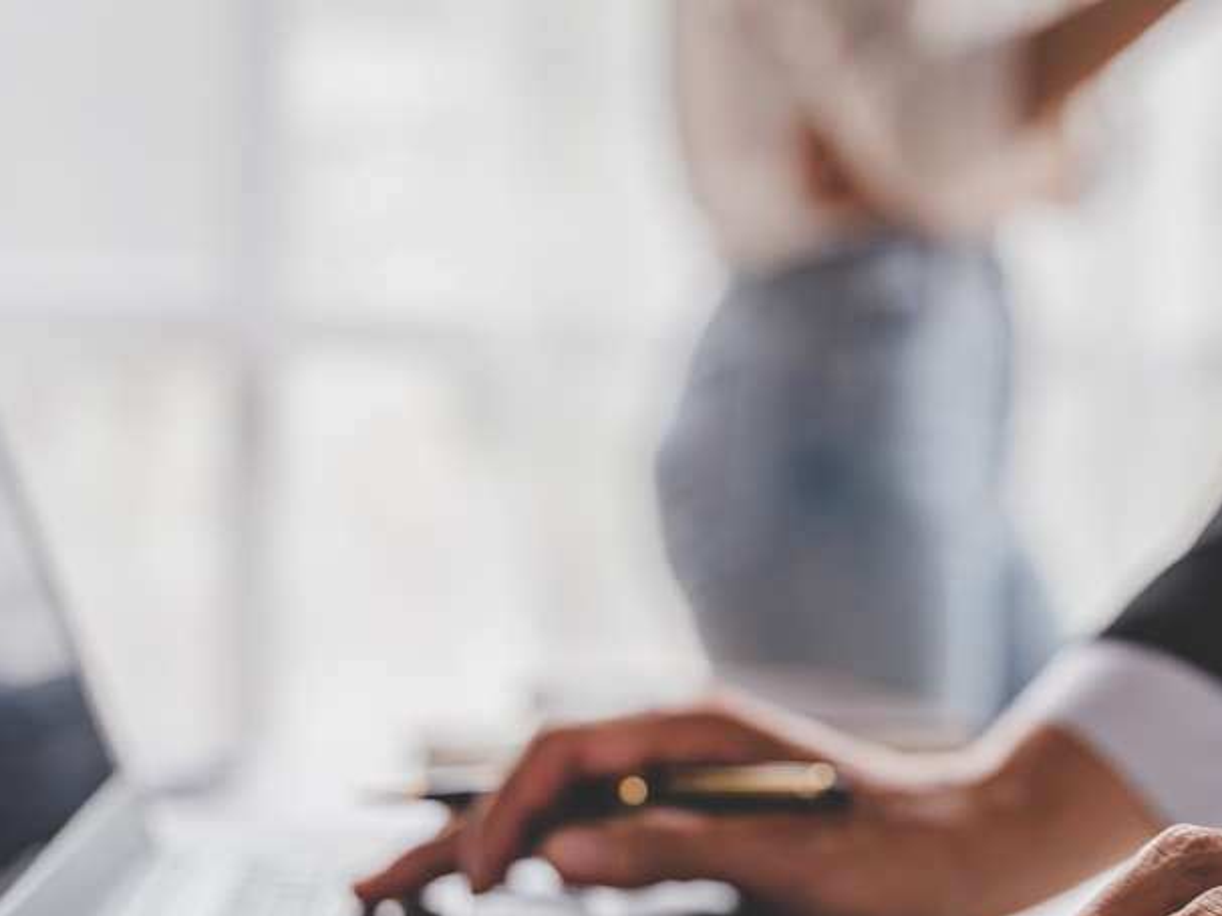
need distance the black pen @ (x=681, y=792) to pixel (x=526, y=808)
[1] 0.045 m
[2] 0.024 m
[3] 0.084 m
[1] 0.045 m
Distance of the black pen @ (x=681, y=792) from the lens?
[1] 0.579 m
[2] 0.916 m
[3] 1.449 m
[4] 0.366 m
[2] 0.916 m
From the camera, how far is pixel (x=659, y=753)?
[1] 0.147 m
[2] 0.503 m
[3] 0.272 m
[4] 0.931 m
[4] 0.931 m
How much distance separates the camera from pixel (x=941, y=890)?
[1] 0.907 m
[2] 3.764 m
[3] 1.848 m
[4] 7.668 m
[1] 0.907 m
